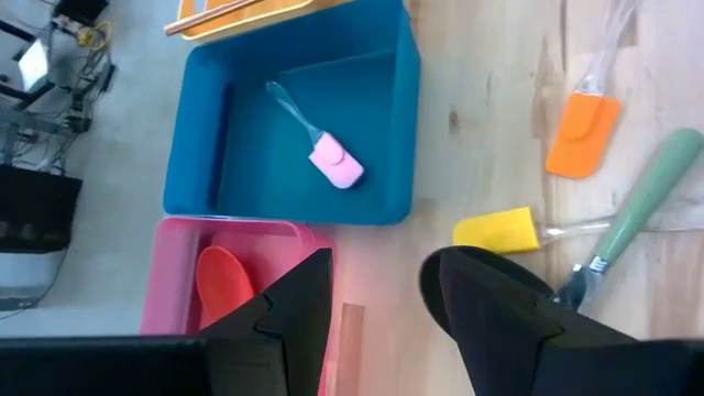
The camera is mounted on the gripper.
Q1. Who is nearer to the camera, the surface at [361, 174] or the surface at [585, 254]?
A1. Going with the surface at [585, 254].

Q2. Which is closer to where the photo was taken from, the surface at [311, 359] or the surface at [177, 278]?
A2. The surface at [311, 359] is in front.

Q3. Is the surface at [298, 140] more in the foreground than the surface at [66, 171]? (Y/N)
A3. Y.

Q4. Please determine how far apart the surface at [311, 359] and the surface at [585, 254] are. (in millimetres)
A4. Roughly 236 millimetres.

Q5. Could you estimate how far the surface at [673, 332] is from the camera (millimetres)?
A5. Somewhere near 216 millimetres.

